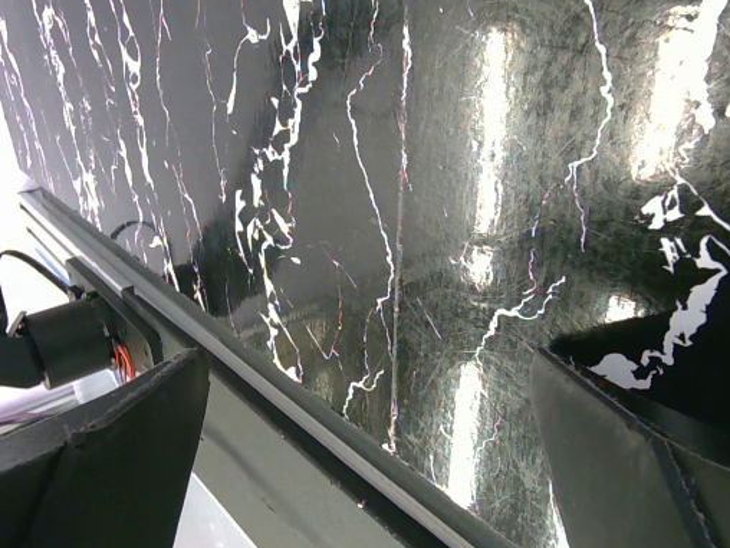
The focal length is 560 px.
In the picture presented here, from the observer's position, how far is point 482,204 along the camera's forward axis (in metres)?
0.15

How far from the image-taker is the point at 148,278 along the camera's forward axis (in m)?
0.40

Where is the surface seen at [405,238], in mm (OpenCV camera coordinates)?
(13, -11, 177)

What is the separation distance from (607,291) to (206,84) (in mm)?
192

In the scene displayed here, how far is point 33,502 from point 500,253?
0.12m

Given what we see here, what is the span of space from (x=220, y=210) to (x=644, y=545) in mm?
229

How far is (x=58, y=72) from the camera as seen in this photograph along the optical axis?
40.6 cm

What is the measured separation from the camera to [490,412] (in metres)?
0.17

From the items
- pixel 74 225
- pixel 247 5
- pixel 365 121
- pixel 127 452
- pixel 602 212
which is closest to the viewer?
pixel 127 452

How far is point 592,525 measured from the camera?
107 mm

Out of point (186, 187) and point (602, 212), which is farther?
point (186, 187)

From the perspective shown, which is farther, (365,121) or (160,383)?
(365,121)

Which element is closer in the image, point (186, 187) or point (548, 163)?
point (548, 163)

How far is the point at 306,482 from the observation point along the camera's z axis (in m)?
0.28

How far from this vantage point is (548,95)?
0.13 m

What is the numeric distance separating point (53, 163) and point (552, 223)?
48.9 cm

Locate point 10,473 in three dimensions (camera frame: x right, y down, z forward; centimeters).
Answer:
(-4.6, 2.6, 7.2)

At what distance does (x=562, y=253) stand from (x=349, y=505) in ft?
0.56

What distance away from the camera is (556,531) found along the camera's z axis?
6.40 inches

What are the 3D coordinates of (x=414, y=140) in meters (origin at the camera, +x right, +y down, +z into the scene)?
(0.014, -0.038, 0.162)

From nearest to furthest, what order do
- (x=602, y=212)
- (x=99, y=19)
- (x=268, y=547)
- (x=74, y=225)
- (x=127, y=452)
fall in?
(x=127, y=452)
(x=602, y=212)
(x=99, y=19)
(x=268, y=547)
(x=74, y=225)

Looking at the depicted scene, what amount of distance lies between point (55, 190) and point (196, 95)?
33.7 centimetres

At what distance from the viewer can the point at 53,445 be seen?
3.35 inches
